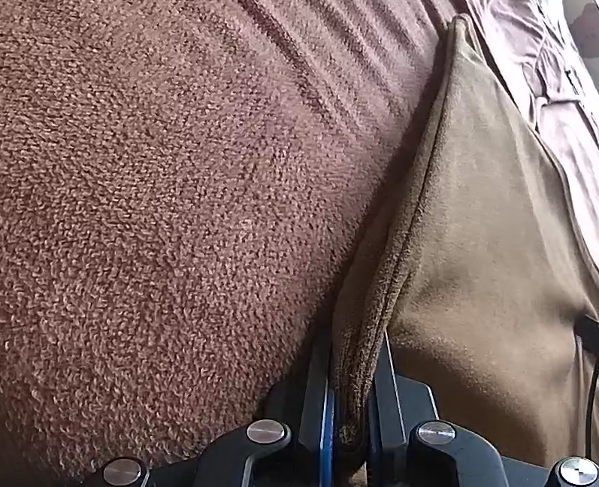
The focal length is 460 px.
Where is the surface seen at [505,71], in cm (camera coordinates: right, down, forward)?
(22.9, -19.3, 45.7)

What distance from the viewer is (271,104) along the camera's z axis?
0.132 metres

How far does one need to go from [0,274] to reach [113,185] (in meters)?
0.030

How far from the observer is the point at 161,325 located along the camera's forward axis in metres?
0.089

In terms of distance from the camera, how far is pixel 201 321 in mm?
96

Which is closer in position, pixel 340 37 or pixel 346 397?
pixel 346 397

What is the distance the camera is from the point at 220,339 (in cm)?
9.8

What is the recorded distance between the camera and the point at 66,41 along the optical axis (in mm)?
84

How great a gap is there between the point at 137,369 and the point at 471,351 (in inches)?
4.70

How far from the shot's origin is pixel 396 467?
76 mm

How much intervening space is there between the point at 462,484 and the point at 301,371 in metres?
0.053

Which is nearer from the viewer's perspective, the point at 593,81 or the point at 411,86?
the point at 411,86

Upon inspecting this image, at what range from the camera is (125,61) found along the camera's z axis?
96mm

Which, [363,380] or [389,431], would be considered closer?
[389,431]

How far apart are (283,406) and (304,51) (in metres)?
0.118

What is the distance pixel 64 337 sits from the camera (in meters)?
0.074

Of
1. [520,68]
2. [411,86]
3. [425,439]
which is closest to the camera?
[425,439]

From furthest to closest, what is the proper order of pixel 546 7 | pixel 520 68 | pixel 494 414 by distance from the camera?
pixel 546 7 > pixel 520 68 > pixel 494 414

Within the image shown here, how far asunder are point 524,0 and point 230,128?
71.3 centimetres

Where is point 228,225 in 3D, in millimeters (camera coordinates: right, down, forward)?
(-17, -4, 109)

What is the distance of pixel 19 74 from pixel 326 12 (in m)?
0.137

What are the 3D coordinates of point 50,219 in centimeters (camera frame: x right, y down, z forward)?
(-4.6, -0.4, 7.6)

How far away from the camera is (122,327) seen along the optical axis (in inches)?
3.27
